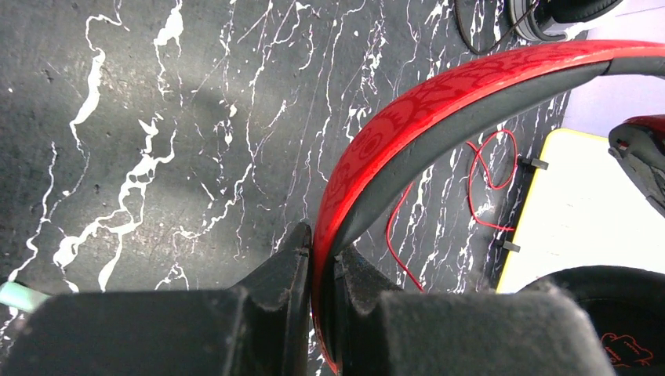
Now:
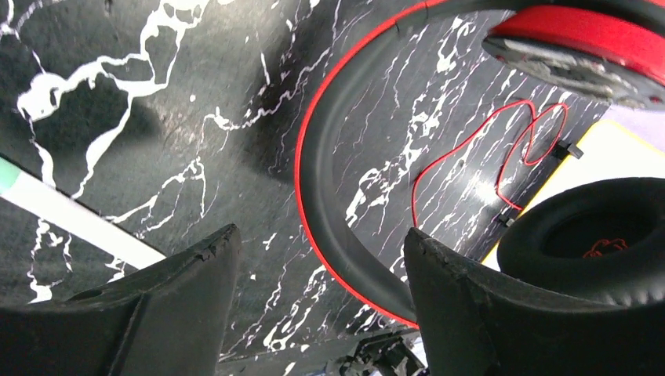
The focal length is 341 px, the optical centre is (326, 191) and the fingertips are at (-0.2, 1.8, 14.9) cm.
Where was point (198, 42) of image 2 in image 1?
[155, 190]
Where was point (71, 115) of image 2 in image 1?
[85, 257]
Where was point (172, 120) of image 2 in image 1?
[151, 242]
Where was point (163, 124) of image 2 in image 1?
[145, 246]
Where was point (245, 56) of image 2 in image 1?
[190, 188]
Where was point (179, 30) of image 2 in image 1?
[142, 187]
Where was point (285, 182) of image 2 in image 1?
[252, 263]
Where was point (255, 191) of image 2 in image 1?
[228, 276]
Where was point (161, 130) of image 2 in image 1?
[145, 251]
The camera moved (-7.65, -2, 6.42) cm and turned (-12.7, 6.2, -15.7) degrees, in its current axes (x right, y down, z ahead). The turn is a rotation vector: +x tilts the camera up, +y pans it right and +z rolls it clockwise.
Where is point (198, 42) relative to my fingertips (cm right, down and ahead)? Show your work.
In image 1: (155, 190)
Lens distortion: small
Corrected for the turn = (155, 190) rotated by (12.7, -6.2, 15.7) degrees = (116, 54)
Shift in x = 116 − 198 = -82 px
Pixels from centre = 116 − 326 = -210 px
Depth = (focal length × move right − pixels from centre × move ahead) ÷ shift = (341 × (-7.65) − (-210) × 6.42) ÷ (-82) = (-2608.65 − (-1348.2)) ÷ (-82) = -1260.45 ÷ (-82) = 15.4 cm
Right of the camera = (x − centre x) × depth ÷ focal length = (198 − 326) × 15.4 ÷ 341 = -5.8 cm
Down from the camera = (y − centre y) × depth ÷ focal length = (42 − 191) × 15.4 ÷ 341 = -6.7 cm
Offset = (right, down, depth) − fingertips = (-5.8, -6.7, 15.4) − (-0.2, 1.8, 14.9) = (-5.6, -8.5, 0.5) cm
Between the fingers? no
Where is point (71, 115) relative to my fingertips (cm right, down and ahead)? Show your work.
In image 1: (85, 257)
Lens distortion: small
Corrected for the turn = (85, 257) rotated by (12.7, -6.2, 15.7) degrees = (25, 105)
Shift in x = 25 − 71 = -46 px
Pixels from centre = 25 − 326 = -301 px
Depth = (focal length × move right − pixels from centre × move ahead) ÷ shift = (341 × (-7.65) − (-301) × 6.42) ÷ (-46) = (-2608.65 − (-1932.42)) ÷ (-46) = -676.23 ÷ (-46) = 14.7 cm
Right of the camera ≈ -11.2 cm
Down from the camera ≈ -3.4 cm
Offset = (right, down, depth) − fingertips = (-11.2, -3.4, 14.7) − (-0.2, 1.8, 14.9) = (-11.0, -5.2, -0.2) cm
Between the fingers? no
